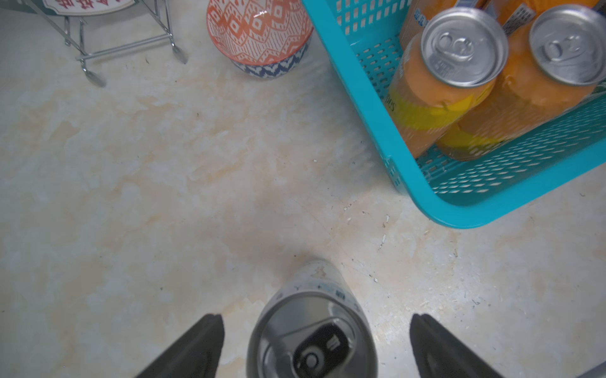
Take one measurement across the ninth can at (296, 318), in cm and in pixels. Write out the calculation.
Actual size: about 4.6 cm
Edge pixels: (258, 318), (365, 318)
Size in the image = 365 - 258 = 107 px
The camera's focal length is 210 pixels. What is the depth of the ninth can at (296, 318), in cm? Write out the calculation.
Depth = focal length * actual size / size in the image = 210 * 4.6 / 107 = 9.0 cm
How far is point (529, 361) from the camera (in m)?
0.208
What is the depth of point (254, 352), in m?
0.090
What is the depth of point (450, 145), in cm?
21.7
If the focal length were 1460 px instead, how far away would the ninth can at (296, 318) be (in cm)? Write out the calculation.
Depth = focal length * actual size / size in the image = 1460 * 4.6 / 107 = 62.8 cm
